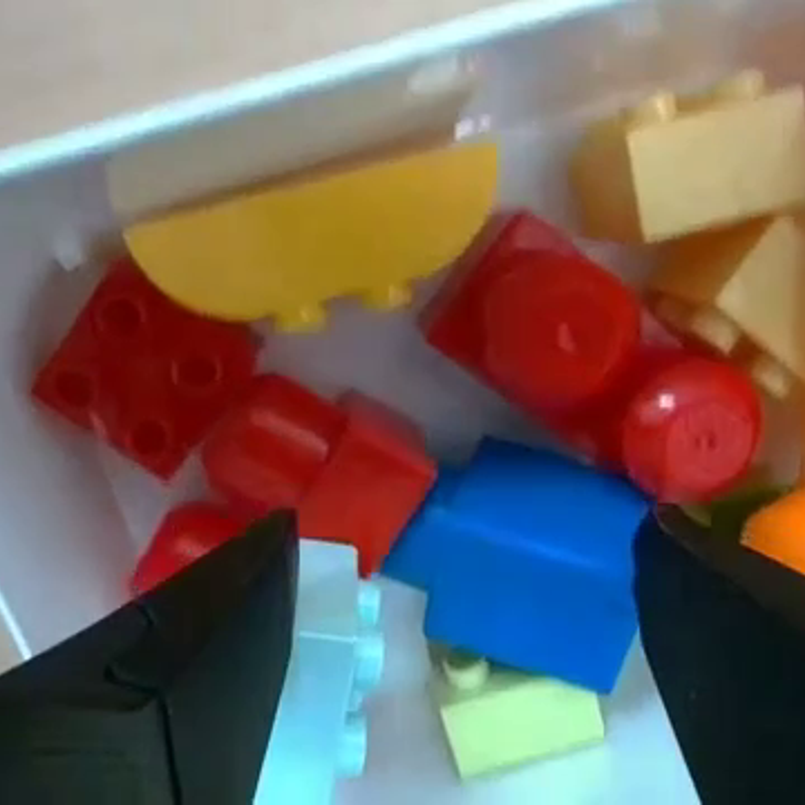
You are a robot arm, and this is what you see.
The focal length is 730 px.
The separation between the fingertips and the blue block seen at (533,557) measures 0.9 inches.
